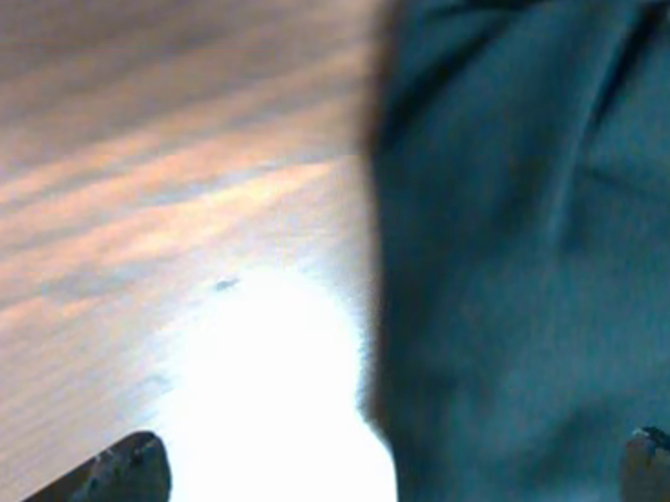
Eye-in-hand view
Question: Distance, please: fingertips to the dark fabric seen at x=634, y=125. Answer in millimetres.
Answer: roughly 138mm

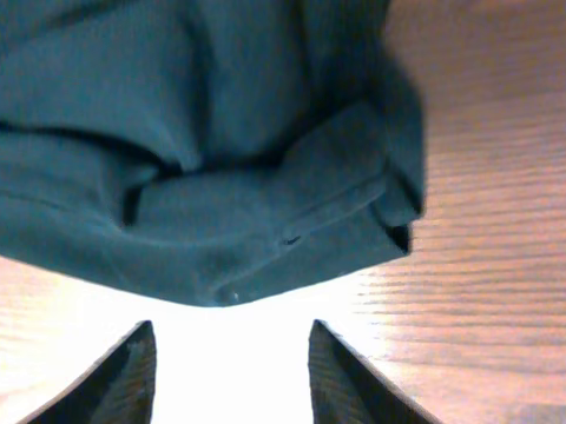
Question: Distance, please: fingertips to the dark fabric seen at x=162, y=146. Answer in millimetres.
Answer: roughly 116mm

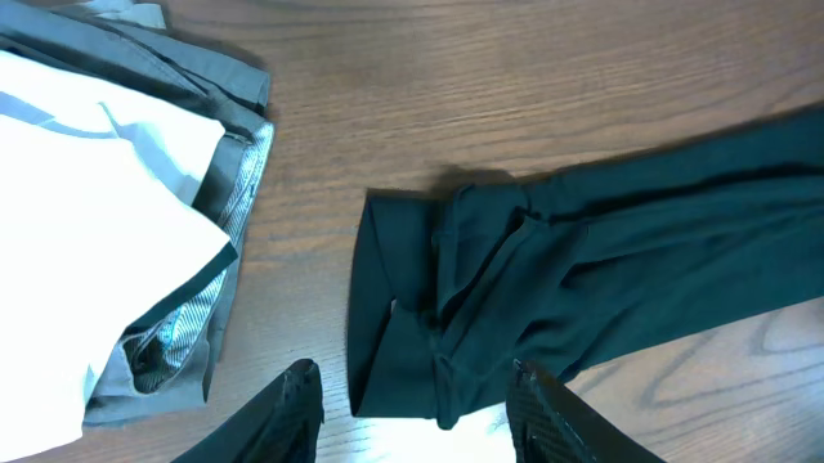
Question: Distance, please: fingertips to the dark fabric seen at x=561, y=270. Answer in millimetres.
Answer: roughly 295mm

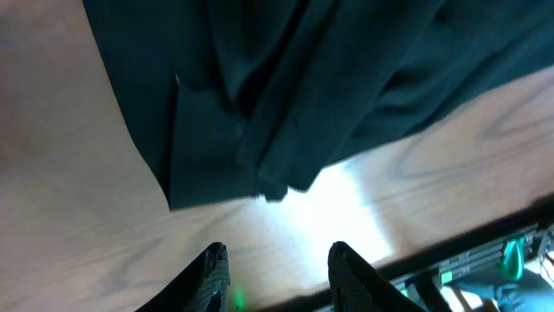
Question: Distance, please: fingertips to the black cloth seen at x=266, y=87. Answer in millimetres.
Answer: roughly 98mm

